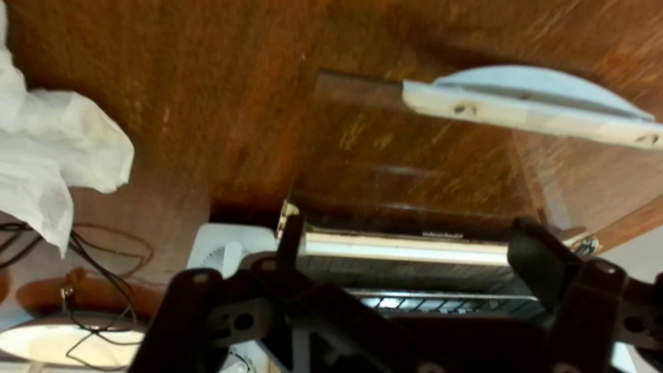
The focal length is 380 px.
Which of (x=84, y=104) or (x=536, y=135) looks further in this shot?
(x=536, y=135)

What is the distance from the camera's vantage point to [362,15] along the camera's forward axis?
193 mm

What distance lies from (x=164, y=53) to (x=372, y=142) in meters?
0.14

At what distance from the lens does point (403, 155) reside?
0.28m

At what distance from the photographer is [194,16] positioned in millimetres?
190

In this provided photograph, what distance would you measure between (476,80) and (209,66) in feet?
0.49

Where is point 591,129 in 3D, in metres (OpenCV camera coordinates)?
(0.146, -0.033, 0.216)

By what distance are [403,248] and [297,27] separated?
0.683 ft

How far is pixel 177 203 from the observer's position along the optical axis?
0.32m

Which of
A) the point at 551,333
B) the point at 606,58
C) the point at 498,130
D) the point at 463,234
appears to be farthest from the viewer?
the point at 463,234

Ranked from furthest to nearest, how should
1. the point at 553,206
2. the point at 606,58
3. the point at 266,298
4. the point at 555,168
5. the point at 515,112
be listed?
the point at 553,206 → the point at 555,168 → the point at 606,58 → the point at 515,112 → the point at 266,298

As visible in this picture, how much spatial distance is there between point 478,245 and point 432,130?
0.454 ft

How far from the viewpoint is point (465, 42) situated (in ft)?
0.68

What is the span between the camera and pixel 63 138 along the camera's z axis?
0.736ft

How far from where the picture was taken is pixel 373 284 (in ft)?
1.34

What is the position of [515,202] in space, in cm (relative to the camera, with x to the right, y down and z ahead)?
(15.8, 1.3, 33.3)

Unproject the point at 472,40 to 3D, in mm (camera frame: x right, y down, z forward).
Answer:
(75, -80, 206)

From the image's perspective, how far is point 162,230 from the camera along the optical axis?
13.98 inches

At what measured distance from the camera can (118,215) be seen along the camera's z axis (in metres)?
0.33

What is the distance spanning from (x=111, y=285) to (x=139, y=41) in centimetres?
35.0

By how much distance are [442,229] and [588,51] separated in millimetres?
195

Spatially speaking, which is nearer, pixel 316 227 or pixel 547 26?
pixel 547 26
